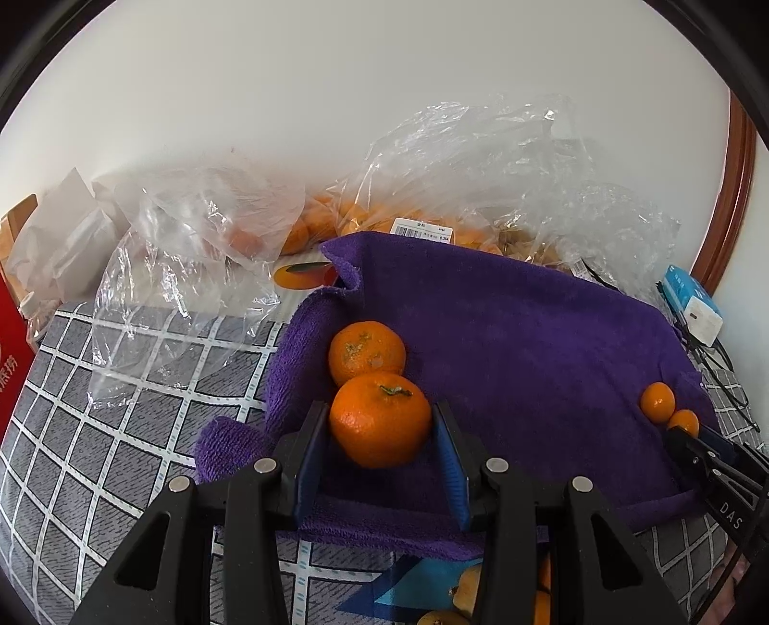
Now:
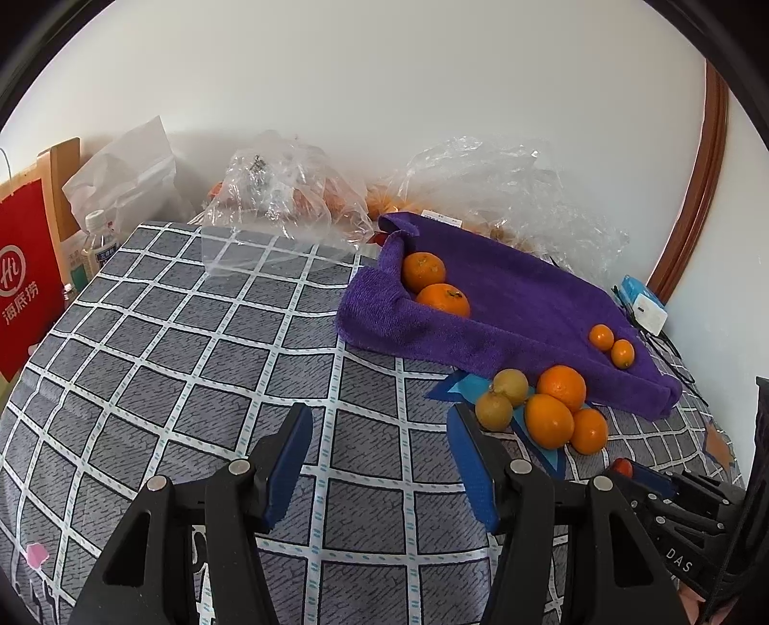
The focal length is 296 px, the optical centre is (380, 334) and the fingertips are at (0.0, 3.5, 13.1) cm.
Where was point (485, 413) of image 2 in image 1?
out of view
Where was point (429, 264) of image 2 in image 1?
[368, 354]
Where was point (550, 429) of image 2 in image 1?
out of view
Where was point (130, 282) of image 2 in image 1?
[43, 397]
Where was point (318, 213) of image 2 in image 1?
[226, 261]
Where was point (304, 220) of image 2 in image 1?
[214, 274]
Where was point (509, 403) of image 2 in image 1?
out of view
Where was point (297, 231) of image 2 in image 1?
[202, 295]
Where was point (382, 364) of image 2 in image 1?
[276, 553]
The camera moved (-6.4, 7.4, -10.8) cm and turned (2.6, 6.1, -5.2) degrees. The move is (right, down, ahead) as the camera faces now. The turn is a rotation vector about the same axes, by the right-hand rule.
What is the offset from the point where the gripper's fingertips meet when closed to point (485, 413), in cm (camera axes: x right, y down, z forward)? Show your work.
In image 1: out of view, so can't triangulate
Depth ≈ 16.4 cm
Right of the camera ≈ 6.3 cm
Down from the camera ≈ 4.8 cm
From the fingertips = (right, down, depth) - fingertips = (6.3, 4.8, 16.4) - (0.0, 3.5, 13.1) = (6.3, 1.3, 3.3) cm
Between the fingers? no
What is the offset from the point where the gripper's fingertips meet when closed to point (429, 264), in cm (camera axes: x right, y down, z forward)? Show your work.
In image 1: (368, 354)
Lens distortion: small
Corrected for the turn = (368, 354) rotated by (-2.6, -6.1, 5.2) degrees = (334, 365)
Shift in y = 365 - 264 = 101 px
Pixels from centre = 365 - 334 = 31 px
Depth = (focal length · move down - pixels from centre · move ahead) / shift = (296 · 7.4 - 31 · (-10.8)) / 101 = (2190.4 - (-334.8)) / 101 = 2525.2 / 101 = 25.0 cm
Right of the camera ≈ 4.3 cm
Down from the camera ≈ -6.0 cm
From the fingertips = (right, down, depth) - fingertips = (4.3, -6.0, 25.0) - (0.0, 3.5, 13.1) = (4.3, -9.5, 11.9) cm
Between the fingers? no
